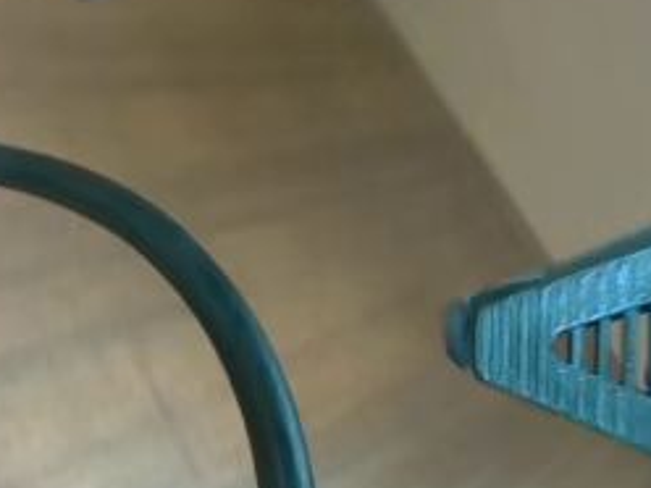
dist the surface at <450, 366> to the surface at <358, 14> ... 37.0 cm
depth to the surface at <269, 90> ... 67.5 cm
the surface at <458, 211> distance from lens ... 75.7 cm
the surface at <156, 87> z distance from camera ... 59.5 cm
